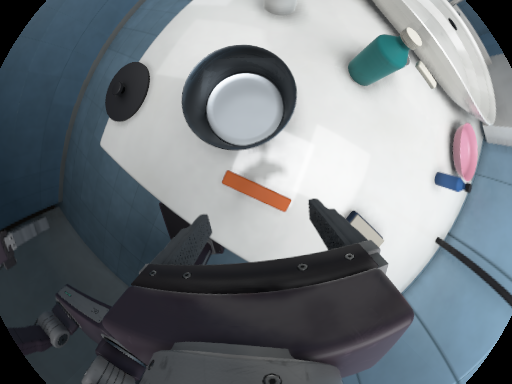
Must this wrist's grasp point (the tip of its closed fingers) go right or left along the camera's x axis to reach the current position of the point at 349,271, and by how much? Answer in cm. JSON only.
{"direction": "right", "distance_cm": 3.2}

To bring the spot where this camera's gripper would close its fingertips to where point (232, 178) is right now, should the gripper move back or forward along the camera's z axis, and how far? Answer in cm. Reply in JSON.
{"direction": "forward", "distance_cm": 13.9}

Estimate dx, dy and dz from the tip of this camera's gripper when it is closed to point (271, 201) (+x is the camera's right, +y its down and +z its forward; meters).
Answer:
(0.027, -0.009, 0.147)

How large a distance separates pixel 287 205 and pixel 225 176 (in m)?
0.133

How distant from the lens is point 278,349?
0.095 ft

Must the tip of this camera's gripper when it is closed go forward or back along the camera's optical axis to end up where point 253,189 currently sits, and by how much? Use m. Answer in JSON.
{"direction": "forward", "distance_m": 0.142}

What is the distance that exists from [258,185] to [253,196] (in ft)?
0.078

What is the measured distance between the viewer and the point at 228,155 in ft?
1.050

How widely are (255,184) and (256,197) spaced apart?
0.026 m

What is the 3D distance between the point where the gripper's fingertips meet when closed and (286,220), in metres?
0.177

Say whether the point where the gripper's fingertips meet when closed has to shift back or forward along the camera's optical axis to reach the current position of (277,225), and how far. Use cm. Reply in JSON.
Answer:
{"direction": "forward", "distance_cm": 16.7}

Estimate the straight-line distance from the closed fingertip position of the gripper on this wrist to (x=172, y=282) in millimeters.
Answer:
129

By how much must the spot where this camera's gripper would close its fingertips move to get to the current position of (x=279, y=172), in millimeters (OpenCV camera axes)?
(42, -65, 140)

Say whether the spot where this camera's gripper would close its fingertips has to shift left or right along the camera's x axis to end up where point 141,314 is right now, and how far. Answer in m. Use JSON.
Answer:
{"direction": "left", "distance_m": 0.044}

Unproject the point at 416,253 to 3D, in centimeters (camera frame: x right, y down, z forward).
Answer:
(53.1, 20.3, 36.2)

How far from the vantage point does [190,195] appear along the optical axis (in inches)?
13.53

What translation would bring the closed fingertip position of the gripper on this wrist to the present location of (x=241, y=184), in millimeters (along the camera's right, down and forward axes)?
(-30, -42, 141)

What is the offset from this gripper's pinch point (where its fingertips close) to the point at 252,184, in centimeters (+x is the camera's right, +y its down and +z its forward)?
(-0.9, -4.2, 14.0)

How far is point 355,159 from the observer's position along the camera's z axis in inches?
12.14

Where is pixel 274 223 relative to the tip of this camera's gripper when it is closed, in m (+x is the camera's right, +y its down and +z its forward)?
(0.036, 0.038, 0.166)
